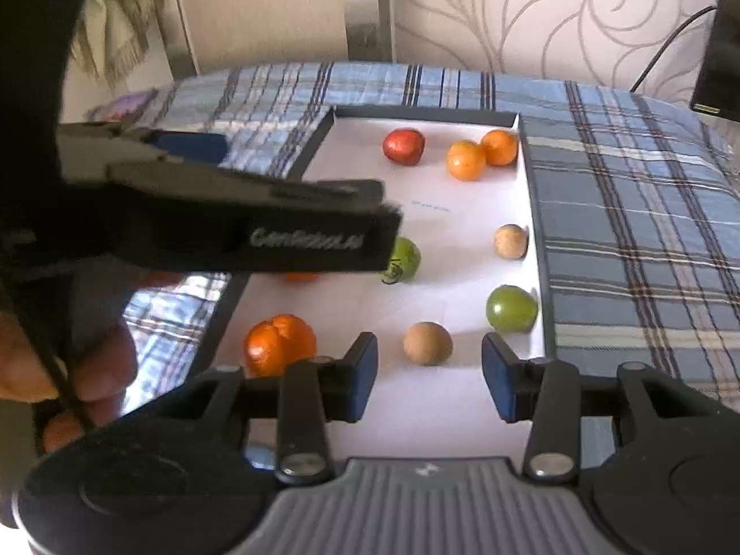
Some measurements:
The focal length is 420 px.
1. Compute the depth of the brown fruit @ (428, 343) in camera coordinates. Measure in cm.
The camera is 21.5 cm from the brown fruit @ (428, 343).
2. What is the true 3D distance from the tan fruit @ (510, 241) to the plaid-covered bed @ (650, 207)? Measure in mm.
Approximately 150 mm.
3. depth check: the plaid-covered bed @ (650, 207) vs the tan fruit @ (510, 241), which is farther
That's the plaid-covered bed.
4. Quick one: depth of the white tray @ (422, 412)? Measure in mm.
Estimated at 208 mm.
